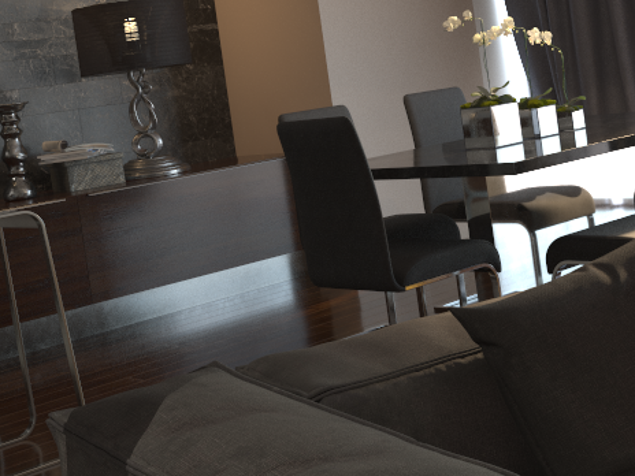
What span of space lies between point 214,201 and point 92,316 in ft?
2.87

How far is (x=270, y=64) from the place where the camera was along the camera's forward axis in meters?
6.92

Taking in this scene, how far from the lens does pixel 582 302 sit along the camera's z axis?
1.77 m

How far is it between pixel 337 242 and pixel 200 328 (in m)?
2.04

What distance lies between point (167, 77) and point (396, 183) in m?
1.47

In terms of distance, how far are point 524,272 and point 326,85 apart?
255cm

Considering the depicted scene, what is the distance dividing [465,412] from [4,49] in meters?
5.16

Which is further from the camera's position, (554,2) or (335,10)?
(554,2)

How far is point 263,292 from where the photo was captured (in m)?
6.52

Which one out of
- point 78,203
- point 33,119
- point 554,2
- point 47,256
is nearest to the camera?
point 47,256

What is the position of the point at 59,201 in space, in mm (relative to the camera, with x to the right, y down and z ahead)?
(-1222, -180, 5859)

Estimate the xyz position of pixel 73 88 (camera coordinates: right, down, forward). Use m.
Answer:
(-1.33, -0.82, 6.66)

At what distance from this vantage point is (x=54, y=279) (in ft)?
13.0

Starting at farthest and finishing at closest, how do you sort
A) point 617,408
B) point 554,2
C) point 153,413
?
point 554,2 > point 617,408 > point 153,413

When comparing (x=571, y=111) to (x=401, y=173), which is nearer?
(x=401, y=173)

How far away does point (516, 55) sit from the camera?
770 centimetres

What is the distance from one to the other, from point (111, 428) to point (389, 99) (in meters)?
5.40

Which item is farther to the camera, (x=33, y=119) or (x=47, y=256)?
(x=33, y=119)

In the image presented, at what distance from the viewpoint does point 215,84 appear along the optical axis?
7236 mm

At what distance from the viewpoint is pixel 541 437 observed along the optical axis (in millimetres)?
1719

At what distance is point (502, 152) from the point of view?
13.1ft

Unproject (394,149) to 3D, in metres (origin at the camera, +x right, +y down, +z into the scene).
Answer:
(0.45, -0.51, 6.90)

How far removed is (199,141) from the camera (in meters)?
7.17
